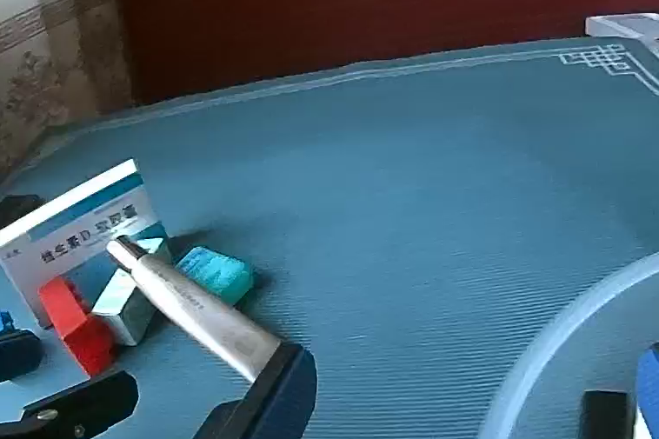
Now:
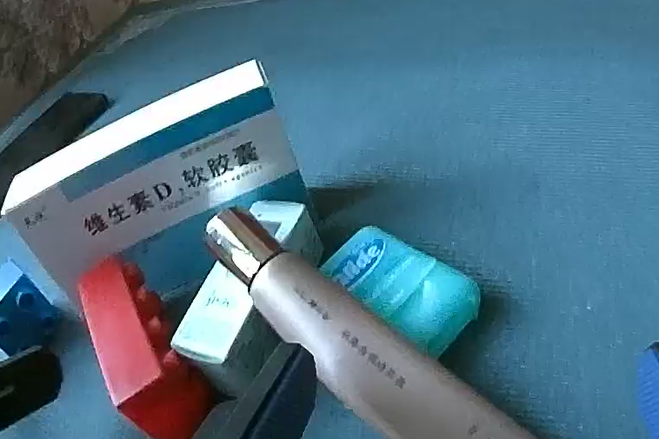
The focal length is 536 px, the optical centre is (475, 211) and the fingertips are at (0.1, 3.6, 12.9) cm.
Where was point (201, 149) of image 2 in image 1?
[105, 210]
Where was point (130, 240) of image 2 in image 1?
[69, 266]
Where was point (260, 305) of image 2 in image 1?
[139, 285]
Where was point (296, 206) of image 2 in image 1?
[159, 239]
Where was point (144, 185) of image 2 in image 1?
[75, 232]
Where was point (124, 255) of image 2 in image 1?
[66, 275]
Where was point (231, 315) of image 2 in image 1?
[124, 292]
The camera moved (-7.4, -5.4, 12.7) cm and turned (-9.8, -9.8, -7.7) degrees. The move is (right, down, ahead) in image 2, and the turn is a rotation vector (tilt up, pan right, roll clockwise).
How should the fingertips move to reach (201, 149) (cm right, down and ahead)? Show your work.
Same point in image 1: (105, 210)
Lens distortion: too large to triangulate
Estimated depth: about 16.2 cm
Right of the camera: about -9.2 cm
Down from the camera: about -2.1 cm
From the fingertips = (right, down, depth) - fingertips = (-9.2, -2.1, 16.2) - (0.1, 3.6, 12.9) = (-9.3, -5.7, 3.3) cm
Would closing now pinch that exact spot? no
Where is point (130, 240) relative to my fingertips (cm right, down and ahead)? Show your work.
Same point in image 1: (69, 266)
Lens distortion: large, but it mostly cancels out here
Without the rotation = (69, 266) rotated by (9.8, 9.8, 7.7) degrees = (199, 129)
Parallax in y = 129 - 240 = -111 px
Pixels from centre = 129 - 211 = -82 px
Depth = (focal length * move down - pixels from centre * move ahead) / parallax = (536 * (-5.4) - (-82) * 12.7) / (-111) = (-2894.4 - (-1041.4)) / (-111) = -1853 / (-111) = 16.7 cm
Right of the camera: about -12.6 cm
Down from the camera: about 1.1 cm
From the fingertips = (right, down, depth) - fingertips = (-12.6, 1.1, 16.7) - (0.1, 3.6, 12.9) = (-12.7, -2.5, 3.8) cm
Would closing now pinch that exact spot? no
